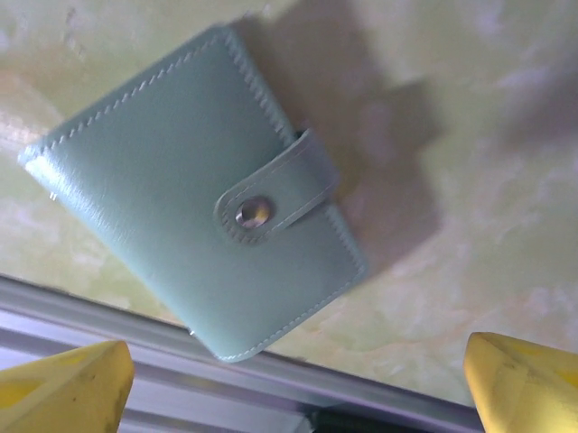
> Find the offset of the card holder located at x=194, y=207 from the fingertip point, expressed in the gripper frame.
It needs 3.3 centimeters to the left, 2.8 centimeters up and 3.4 centimeters forward.
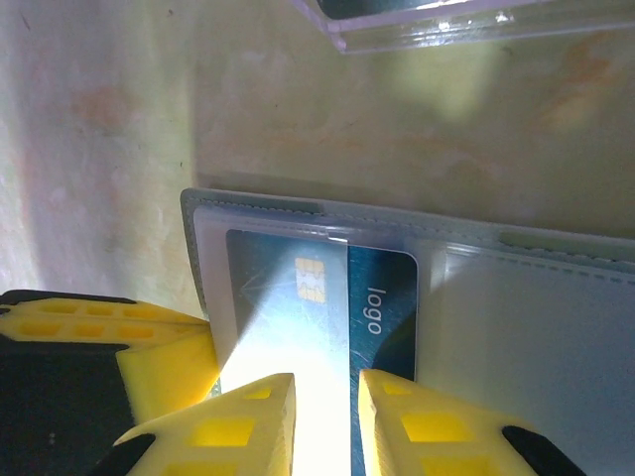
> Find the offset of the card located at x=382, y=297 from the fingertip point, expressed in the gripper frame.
It needs 1.2 centimeters to the right, 2.3 centimeters up and 0.5 centimeters forward.
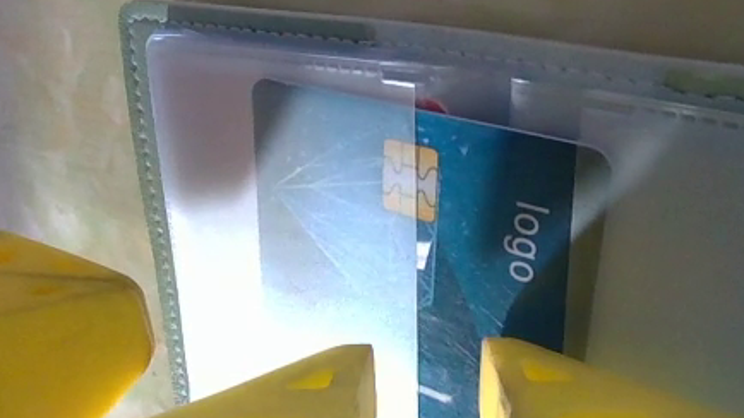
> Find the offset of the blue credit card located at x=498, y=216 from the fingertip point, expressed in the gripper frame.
It needs 0.9 centimeters to the right, 2.4 centimeters up and 0.3 centimeters forward.
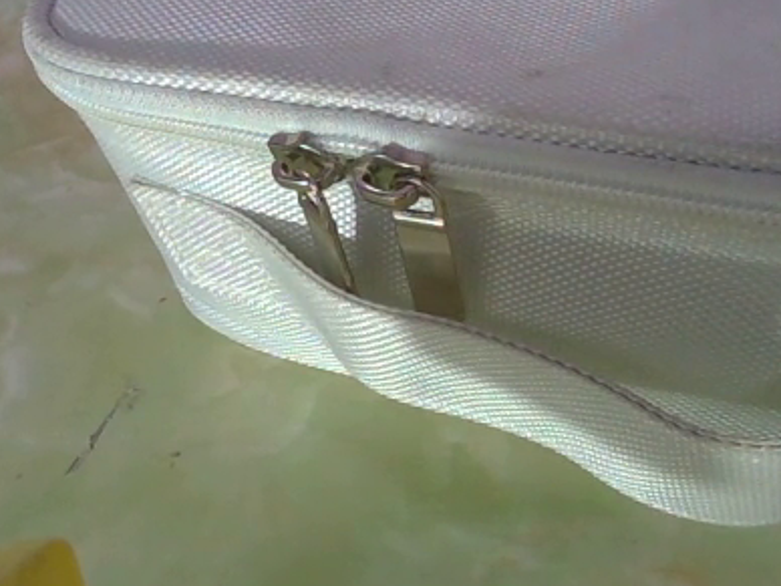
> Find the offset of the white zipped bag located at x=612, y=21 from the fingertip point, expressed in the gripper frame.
It needs 2.4 centimeters to the right, 5.4 centimeters up and 6.7 centimeters forward.
